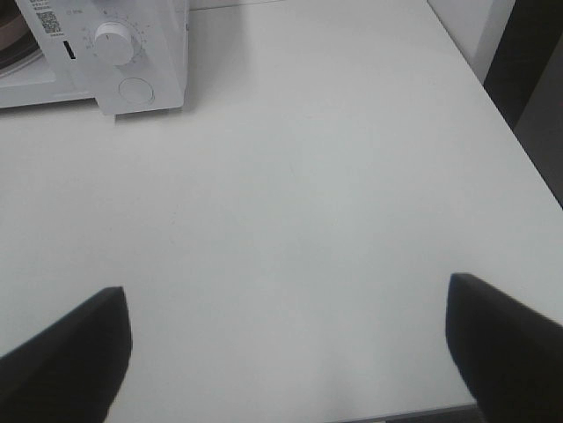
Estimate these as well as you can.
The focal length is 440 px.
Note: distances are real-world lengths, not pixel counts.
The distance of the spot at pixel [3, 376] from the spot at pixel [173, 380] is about 11.3 in.
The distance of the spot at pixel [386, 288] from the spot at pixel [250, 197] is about 6.2 in.
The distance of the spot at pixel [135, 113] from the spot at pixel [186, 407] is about 13.4 in.
